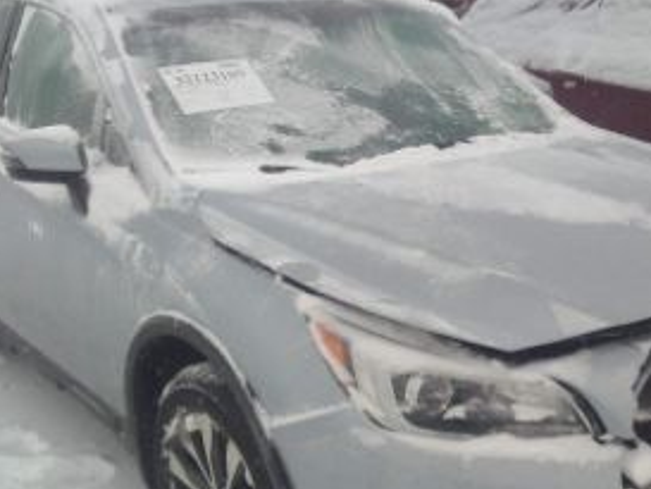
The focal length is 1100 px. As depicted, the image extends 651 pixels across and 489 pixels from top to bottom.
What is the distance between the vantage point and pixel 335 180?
3163 millimetres

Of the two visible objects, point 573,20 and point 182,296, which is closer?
point 182,296

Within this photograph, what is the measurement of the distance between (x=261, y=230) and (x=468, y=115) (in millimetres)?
1215

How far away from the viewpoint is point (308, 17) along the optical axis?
3.93 meters

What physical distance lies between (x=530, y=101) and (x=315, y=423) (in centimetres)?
199

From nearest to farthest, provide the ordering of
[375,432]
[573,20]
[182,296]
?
[375,432] → [182,296] → [573,20]

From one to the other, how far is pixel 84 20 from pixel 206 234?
1163 millimetres

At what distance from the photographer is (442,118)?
370cm

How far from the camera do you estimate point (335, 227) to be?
9.24 feet

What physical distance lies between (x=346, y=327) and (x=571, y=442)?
0.56 metres

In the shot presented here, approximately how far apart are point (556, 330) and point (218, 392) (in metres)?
0.89

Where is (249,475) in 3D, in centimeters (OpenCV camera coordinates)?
(-19, 57, 272)

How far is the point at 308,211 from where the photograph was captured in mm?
2918

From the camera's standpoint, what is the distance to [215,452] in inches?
113

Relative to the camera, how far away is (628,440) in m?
2.35

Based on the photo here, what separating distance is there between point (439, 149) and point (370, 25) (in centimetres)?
76

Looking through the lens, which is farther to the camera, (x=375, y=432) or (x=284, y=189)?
(x=284, y=189)

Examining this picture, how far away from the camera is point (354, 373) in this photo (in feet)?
7.98

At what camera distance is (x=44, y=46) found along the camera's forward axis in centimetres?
394

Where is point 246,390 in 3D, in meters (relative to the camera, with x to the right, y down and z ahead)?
(-0.19, 0.35, 2.65)

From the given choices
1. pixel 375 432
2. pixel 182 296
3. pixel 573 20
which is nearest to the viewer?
pixel 375 432

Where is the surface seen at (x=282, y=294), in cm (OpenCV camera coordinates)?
(-10, 12, 262)
